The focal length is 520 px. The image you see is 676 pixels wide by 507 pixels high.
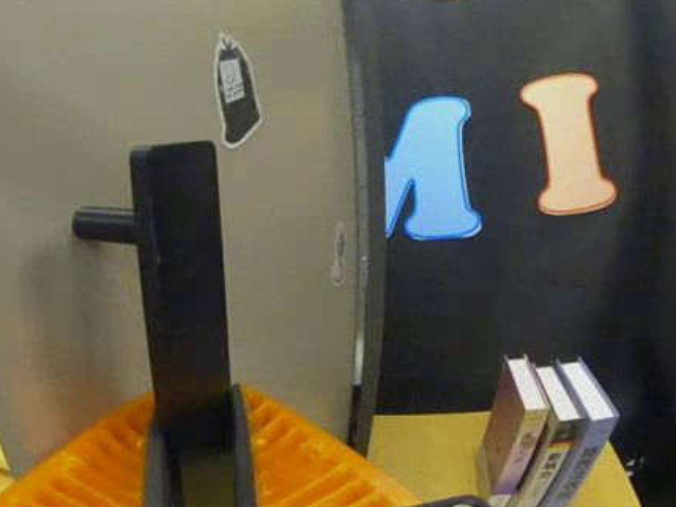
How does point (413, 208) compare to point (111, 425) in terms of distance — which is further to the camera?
point (413, 208)

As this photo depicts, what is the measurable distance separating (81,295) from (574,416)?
0.497 metres

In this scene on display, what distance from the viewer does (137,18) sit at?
0.139 meters

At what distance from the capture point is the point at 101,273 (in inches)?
5.42

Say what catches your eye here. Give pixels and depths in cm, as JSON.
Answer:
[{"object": "black door handle", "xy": [183, 277], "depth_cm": 12.4}]

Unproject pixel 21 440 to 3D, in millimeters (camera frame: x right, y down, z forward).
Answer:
(-81, 64, 112)

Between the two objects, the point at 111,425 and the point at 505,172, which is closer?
the point at 111,425

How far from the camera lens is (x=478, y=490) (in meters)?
0.609

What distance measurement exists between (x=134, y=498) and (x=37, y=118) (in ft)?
0.365

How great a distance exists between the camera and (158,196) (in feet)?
0.363

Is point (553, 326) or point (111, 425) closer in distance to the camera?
point (111, 425)

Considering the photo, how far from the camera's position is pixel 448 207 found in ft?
3.199

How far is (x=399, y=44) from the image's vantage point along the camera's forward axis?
94.1 cm

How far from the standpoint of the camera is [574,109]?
90.8 cm

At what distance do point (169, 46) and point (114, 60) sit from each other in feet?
0.101

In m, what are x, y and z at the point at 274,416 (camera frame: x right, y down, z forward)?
(-0.015, 0.055, 0.140)

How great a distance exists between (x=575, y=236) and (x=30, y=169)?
1003 mm

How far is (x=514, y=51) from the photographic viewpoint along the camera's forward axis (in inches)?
35.98
